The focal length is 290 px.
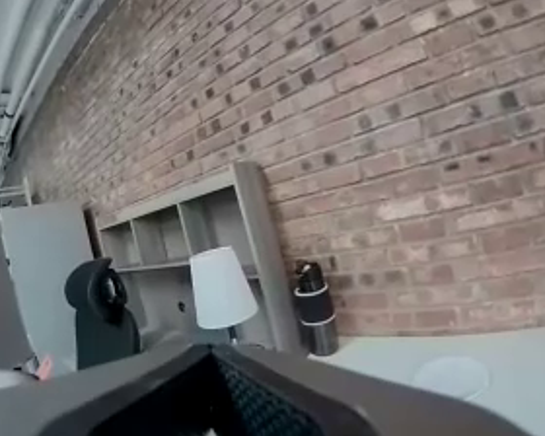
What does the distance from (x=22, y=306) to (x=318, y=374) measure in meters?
1.717

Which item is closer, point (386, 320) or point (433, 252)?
point (433, 252)

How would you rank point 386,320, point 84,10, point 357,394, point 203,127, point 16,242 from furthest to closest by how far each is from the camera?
point 84,10 > point 16,242 > point 203,127 > point 386,320 > point 357,394

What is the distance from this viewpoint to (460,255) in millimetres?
682

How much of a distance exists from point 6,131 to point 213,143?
2606 mm

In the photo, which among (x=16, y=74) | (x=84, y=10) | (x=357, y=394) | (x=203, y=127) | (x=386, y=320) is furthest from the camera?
(x=16, y=74)

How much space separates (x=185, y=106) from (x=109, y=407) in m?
1.144

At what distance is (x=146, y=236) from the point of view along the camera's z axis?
1.136 meters

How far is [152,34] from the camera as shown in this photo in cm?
108.6

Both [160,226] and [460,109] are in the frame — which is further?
[160,226]

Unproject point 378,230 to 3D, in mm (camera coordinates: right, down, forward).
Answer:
(278, 34, 778)

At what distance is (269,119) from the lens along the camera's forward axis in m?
0.883

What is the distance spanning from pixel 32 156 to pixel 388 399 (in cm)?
327.5

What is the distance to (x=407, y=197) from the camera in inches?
28.60

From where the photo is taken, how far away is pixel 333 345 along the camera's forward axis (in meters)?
0.795

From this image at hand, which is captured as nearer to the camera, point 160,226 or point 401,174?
point 401,174

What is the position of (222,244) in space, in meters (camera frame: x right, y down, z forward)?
(-0.173, 0.095, 1.037)

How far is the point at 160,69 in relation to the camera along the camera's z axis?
1.096 meters

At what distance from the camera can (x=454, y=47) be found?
59.5 centimetres

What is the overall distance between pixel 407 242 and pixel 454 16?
21.80 inches

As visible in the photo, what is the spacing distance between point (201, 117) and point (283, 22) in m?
0.438

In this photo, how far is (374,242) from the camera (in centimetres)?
79.0

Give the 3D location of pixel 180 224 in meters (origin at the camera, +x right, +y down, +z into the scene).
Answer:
(-0.367, 0.030, 1.139)
